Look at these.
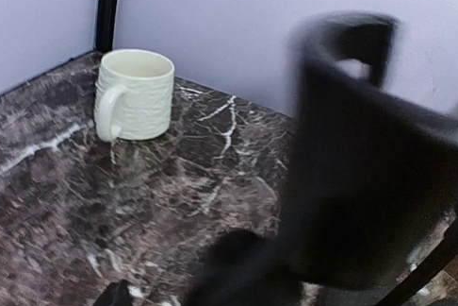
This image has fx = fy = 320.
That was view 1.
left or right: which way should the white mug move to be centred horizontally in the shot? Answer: right
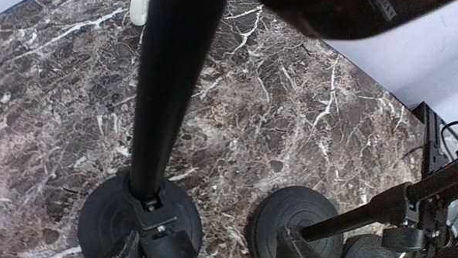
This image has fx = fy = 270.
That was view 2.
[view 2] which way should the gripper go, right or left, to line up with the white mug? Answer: left
